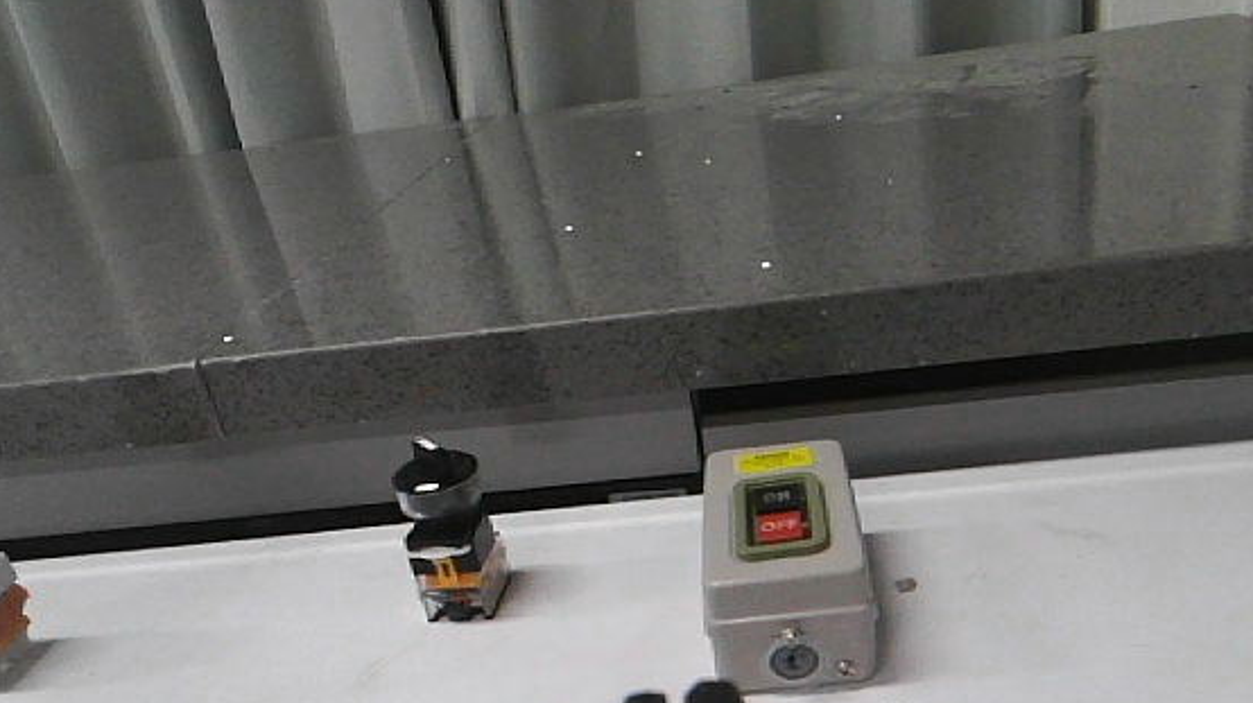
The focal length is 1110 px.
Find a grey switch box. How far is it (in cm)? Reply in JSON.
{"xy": [792, 609], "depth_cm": 37.5}
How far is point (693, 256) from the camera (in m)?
0.560
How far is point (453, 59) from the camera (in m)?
1.060
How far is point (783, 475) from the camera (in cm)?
42.9
